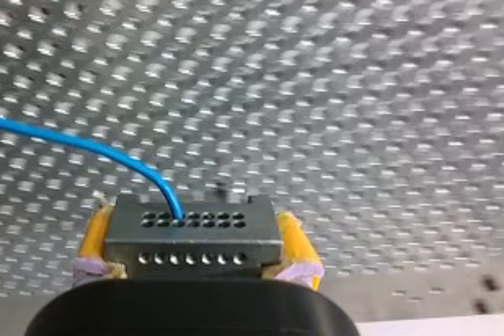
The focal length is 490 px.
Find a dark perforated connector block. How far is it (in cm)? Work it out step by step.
Position in the image: (216, 243)
Opposite edges: (108, 236), (279, 236)
Size in the image = 279 - 108 = 171 px
Physical size: about 4.2 cm
Depth = focal length * physical size / size in the image = 490 * 4.2 / 171 = 12.0 cm
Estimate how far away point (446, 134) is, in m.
0.317
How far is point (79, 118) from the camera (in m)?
0.313
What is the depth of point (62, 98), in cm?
30.4
